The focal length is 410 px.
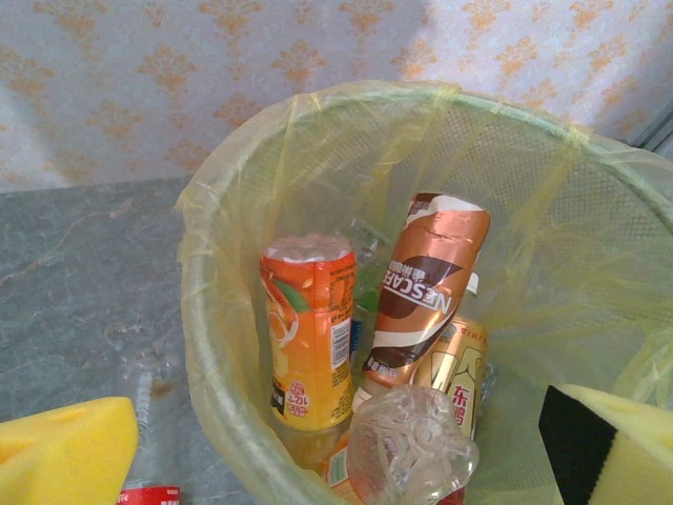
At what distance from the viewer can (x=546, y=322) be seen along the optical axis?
12.18 inches

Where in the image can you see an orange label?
(309, 328)

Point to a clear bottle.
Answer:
[412,447]

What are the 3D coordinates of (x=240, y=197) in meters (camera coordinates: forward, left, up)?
(0.211, 0.046, 0.029)

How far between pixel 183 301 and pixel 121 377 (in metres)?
0.265

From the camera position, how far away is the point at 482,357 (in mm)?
314

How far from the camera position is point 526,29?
501 millimetres

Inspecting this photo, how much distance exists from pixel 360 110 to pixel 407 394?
0.551 feet

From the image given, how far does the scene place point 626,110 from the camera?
0.669 meters

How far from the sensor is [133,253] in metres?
0.494

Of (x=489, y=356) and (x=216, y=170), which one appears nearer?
(x=216, y=170)

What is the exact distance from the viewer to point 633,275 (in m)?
0.245

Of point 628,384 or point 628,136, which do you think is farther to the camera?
point 628,136

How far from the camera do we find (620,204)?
24.5 centimetres

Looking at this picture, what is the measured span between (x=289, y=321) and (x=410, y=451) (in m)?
0.107

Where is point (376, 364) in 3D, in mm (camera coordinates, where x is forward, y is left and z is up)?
(285, -31, -76)

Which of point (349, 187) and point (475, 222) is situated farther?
point (349, 187)

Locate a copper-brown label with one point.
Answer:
(429, 282)

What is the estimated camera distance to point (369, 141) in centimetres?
27.9

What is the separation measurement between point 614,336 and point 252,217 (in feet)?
0.770
